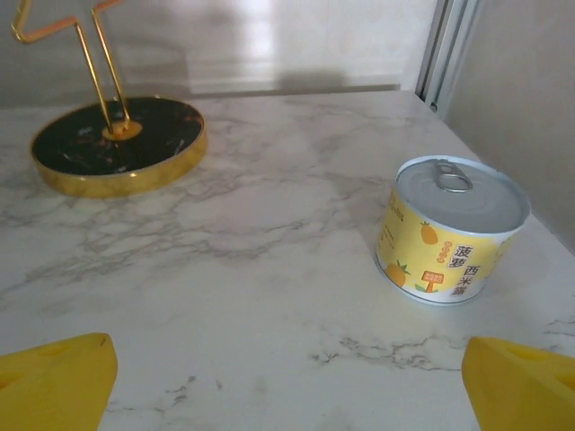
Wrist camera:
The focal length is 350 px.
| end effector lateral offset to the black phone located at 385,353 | Not in view. |
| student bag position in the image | Not in the image. |
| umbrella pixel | Can't see any umbrella. |
